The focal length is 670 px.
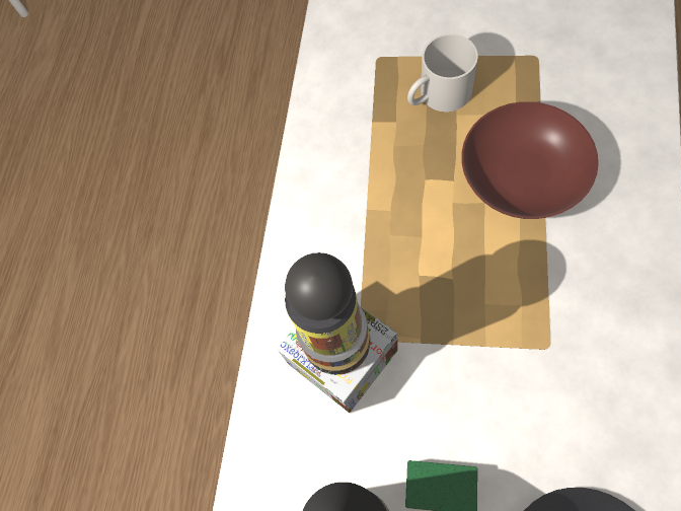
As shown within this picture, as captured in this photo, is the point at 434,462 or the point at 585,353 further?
the point at 585,353

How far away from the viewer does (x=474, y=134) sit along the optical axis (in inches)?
39.61

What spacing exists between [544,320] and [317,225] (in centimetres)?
35.7

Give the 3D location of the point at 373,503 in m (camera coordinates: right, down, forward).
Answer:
(0.031, 0.238, 0.641)

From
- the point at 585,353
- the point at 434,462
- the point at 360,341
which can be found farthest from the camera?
the point at 585,353

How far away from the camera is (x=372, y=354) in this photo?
2.757 feet

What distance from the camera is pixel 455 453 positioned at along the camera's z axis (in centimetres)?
88.2

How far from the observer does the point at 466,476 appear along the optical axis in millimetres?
833

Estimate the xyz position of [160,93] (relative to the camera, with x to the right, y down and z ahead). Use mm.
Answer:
(-561, -504, 2056)

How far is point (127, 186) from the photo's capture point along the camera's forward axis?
1.947 m

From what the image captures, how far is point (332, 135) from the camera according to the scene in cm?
107.4

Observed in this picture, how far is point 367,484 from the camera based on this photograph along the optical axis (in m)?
0.878

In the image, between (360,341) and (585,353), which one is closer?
(360,341)

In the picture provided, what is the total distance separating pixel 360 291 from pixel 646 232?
41.8 cm

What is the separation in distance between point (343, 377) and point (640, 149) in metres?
0.576

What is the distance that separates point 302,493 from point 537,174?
1.877ft

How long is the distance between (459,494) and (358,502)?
246 mm

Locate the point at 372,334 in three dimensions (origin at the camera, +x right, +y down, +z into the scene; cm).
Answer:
(4.0, 10.0, 85.0)

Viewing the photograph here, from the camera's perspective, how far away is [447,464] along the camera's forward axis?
0.839 meters

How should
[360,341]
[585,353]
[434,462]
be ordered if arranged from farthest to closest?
[585,353]
[434,462]
[360,341]

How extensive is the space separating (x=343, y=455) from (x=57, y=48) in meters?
1.839

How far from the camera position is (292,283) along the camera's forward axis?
0.630 m
